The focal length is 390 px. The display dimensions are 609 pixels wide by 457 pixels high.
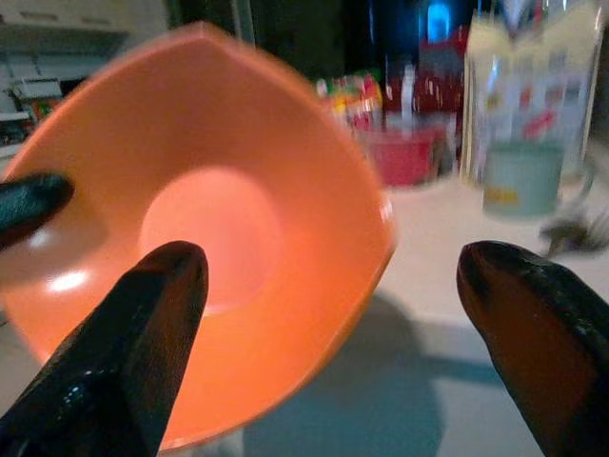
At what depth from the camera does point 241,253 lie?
9.04 inches

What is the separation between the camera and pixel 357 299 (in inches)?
6.43

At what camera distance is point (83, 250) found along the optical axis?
215mm

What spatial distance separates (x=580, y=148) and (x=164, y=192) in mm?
519

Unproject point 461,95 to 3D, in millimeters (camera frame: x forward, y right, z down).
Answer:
(595, 244, -199)

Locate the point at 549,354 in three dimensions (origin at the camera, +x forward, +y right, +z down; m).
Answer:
(0.067, 0.043, 0.023)

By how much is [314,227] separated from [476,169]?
415 millimetres

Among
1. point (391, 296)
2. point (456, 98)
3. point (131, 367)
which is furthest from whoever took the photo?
point (456, 98)

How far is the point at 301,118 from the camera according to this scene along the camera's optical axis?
0.638 feet

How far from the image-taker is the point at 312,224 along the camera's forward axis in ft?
0.70

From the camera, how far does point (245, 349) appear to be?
0.658 feet

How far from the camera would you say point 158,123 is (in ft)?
0.70

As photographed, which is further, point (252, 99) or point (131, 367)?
point (252, 99)

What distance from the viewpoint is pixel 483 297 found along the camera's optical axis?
0.09 metres

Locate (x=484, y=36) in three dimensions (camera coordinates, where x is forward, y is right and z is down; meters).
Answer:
(0.518, 0.245, -0.253)

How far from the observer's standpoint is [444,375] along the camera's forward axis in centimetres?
29.5

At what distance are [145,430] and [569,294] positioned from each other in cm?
7.6

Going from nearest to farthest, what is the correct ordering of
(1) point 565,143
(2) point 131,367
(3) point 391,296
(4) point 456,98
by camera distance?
(2) point 131,367, (3) point 391,296, (1) point 565,143, (4) point 456,98

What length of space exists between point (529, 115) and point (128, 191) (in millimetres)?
498

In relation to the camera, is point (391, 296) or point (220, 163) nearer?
point (220, 163)

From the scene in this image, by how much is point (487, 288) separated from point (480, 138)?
1.647 ft

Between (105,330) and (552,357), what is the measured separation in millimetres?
76

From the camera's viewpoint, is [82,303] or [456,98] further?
[456,98]
